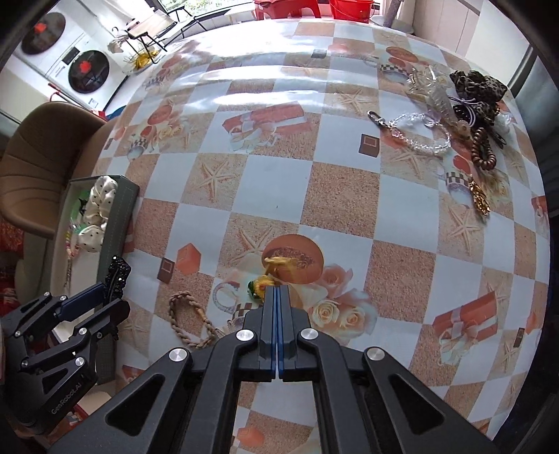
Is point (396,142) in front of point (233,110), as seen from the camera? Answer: Yep
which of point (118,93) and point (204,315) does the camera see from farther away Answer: Point (118,93)
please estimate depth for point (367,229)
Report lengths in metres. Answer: 0.173 meters
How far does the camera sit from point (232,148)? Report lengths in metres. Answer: 0.217 meters
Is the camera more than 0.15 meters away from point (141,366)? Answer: Yep
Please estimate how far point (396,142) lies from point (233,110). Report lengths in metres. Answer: 0.192 meters
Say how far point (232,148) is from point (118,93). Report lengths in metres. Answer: 2.404 meters
